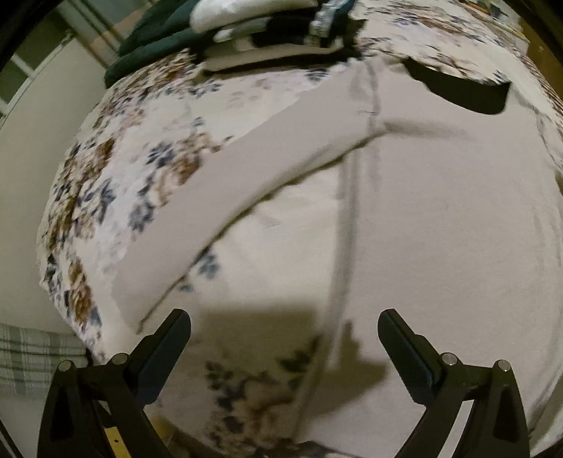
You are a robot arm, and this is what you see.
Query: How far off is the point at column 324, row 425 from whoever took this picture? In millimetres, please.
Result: About 149 mm from the camera.
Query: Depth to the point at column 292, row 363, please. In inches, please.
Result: 6.9 in or so.
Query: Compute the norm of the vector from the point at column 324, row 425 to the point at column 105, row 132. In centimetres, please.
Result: Close to 83.4 cm.
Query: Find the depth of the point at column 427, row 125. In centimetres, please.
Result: 20.6 cm or so.
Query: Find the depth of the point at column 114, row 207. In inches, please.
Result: Close to 13.1 in.
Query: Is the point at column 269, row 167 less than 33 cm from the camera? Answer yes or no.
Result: Yes.
